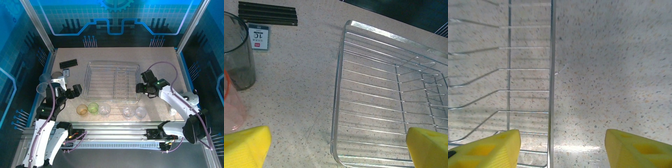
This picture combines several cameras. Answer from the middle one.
How far are the pincers' tips from the smoky grey cup at <236, 52>, in cm?
about 18.3 centimeters

